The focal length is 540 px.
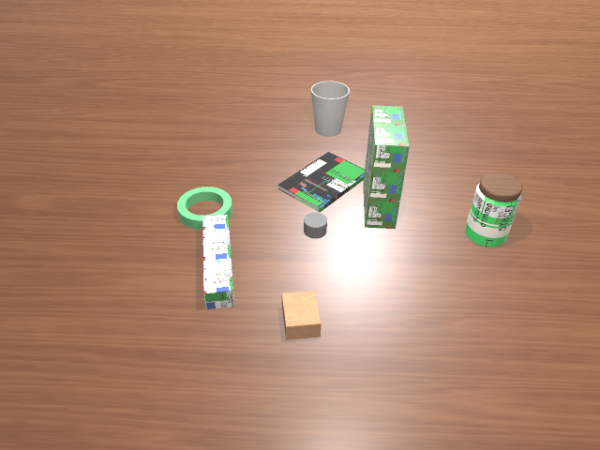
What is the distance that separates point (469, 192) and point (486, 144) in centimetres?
20.8

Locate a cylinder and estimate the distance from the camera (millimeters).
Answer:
(315, 225), 1031 millimeters

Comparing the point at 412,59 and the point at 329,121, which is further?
the point at 412,59

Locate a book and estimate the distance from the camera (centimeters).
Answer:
[322,181], 116.7 centimeters

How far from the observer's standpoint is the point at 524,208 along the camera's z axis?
1.12 m

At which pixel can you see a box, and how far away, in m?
[301, 315], 0.859 m

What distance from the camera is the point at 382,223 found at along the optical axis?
106.2cm

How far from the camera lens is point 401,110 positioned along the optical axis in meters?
1.04

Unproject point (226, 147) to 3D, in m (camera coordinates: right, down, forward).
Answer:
(-0.174, -0.183, 1.283)

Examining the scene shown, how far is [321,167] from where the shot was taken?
1207mm

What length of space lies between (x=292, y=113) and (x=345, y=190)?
1.166 feet

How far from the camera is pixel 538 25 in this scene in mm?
1889

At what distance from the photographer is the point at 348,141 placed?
131.1 centimetres

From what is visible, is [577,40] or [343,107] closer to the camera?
[343,107]

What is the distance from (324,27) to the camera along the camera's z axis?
1.85m

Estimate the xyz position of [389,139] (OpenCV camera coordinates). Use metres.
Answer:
(0.159, -0.152, 0.960)

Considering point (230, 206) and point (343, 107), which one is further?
point (343, 107)

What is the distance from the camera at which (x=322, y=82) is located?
4.290 ft

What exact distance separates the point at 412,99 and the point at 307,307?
2.683 feet

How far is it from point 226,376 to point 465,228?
0.55 meters
